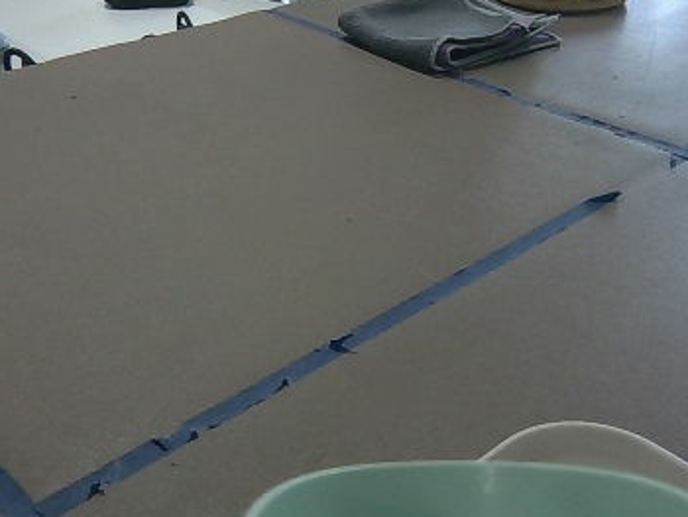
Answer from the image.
estimated depth of pixel 319,10 ... 30.5 inches
pixel 527,335-pixel 225,203 closer to camera ... Pixel 527,335
pixel 527,335 to pixel 32,177 dist ... 11.3 inches
range pixel 93,346 to pixel 319,10 ... 18.9 inches
pixel 93,346 distance from viewpoint ... 14.5 inches
